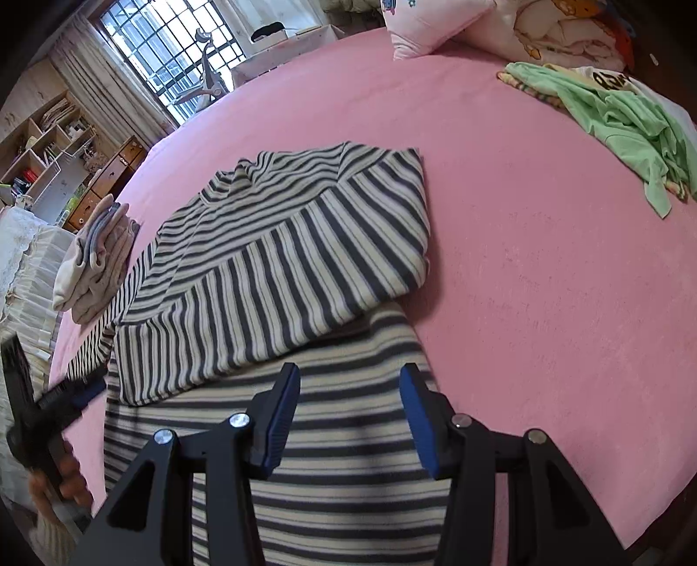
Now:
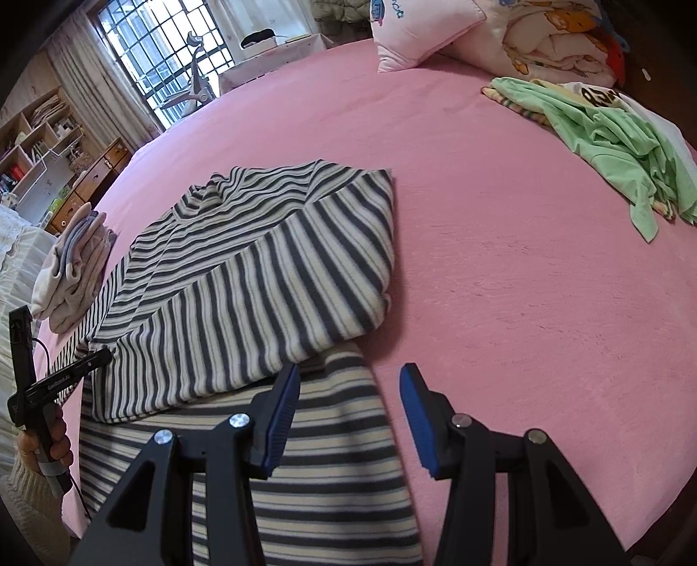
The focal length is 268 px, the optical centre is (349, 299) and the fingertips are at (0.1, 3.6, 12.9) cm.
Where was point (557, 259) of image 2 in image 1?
[578, 229]
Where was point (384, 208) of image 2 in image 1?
[417, 182]
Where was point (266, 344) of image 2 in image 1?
[309, 309]
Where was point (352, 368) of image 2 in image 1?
[396, 326]
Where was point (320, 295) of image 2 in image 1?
[364, 260]
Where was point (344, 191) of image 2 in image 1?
[376, 168]
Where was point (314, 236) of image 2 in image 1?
[352, 208]
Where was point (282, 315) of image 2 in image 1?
[325, 281]
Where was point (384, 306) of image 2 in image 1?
[425, 268]
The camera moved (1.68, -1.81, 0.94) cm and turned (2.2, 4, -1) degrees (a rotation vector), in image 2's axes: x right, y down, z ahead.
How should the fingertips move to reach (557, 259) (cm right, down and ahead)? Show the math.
Match in image 1: (578, 229)
Lens distortion: too large to triangulate
Estimated depth ≈ 17.0 cm
Right of the camera ≈ 17.2 cm
Down from the camera ≈ -3.3 cm
From the fingertips = (right, down, depth) − fingertips = (17.2, -3.3, 17.0) − (0.1, 3.6, 12.9) = (17.1, -6.9, 4.1) cm
Between the fingers? no
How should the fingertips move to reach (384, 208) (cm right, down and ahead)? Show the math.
Match in image 1: (417, 182)
Lens distortion: too large to triangulate
Estimated depth ≈ 22.2 cm
Right of the camera ≈ 3.0 cm
Down from the camera ≈ -8.0 cm
From the fingertips = (right, down, depth) − fingertips = (3.0, -8.0, 22.2) − (0.1, 3.6, 12.9) = (2.9, -11.6, 9.3) cm
Between the fingers? no
